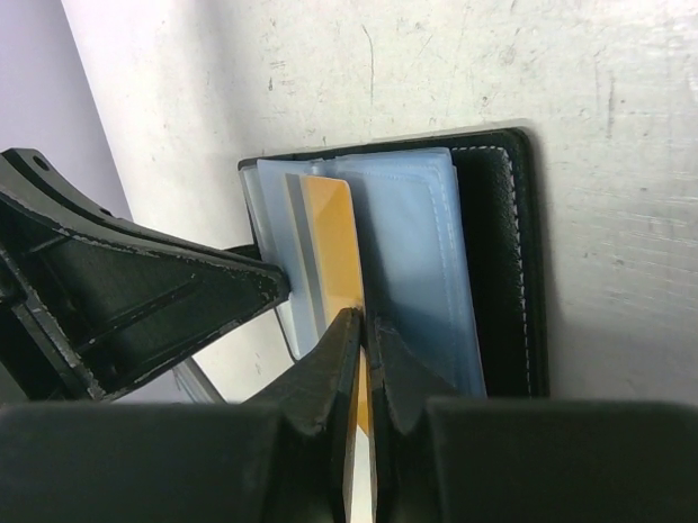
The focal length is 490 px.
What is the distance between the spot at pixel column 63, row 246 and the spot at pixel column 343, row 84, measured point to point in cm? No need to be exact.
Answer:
12 centimeters
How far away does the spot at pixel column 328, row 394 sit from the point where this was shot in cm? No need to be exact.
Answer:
8 centimeters
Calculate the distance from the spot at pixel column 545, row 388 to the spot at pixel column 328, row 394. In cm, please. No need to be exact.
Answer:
6 centimeters
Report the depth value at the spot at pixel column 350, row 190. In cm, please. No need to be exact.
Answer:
14 centimeters
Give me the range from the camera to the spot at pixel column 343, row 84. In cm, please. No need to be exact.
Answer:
14 centimeters
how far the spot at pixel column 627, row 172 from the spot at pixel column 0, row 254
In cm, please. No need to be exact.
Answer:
19 centimeters
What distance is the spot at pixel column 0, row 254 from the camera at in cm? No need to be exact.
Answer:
17 centimeters
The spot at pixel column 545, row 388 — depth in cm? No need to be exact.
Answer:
11 centimeters
